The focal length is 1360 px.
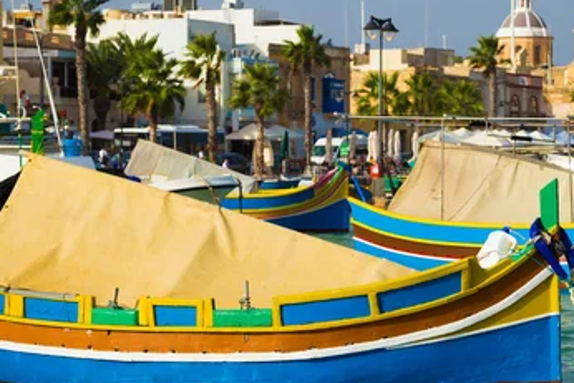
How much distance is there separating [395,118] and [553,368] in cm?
1469

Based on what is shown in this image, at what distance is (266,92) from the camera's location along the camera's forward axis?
73414mm

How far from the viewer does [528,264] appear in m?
15.4

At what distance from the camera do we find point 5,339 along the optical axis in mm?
17003

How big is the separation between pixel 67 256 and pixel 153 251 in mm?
1190

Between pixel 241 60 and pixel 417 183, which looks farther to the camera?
pixel 241 60

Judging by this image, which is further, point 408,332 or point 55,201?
point 55,201

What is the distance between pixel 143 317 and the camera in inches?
633

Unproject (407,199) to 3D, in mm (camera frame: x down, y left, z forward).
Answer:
(194, -2776, 31404)

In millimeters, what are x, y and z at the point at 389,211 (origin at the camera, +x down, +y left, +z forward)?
(444, -2268, 30283)

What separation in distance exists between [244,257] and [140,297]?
5.00ft

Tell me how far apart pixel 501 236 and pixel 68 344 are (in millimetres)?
5389

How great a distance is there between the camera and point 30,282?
17833 millimetres

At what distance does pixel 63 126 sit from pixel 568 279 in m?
32.7

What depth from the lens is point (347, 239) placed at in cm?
4301

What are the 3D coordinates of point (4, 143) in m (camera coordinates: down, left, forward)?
(-1.30, 7.59, 37.13)

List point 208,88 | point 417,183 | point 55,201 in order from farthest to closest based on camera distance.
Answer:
point 208,88 → point 417,183 → point 55,201

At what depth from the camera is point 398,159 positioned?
230 feet

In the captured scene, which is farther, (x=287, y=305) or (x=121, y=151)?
(x=121, y=151)

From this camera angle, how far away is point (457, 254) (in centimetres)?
2797

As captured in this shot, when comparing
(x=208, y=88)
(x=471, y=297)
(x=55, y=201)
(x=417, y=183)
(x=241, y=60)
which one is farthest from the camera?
(x=241, y=60)

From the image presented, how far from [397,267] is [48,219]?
4.73 m

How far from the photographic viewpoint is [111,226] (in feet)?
59.3
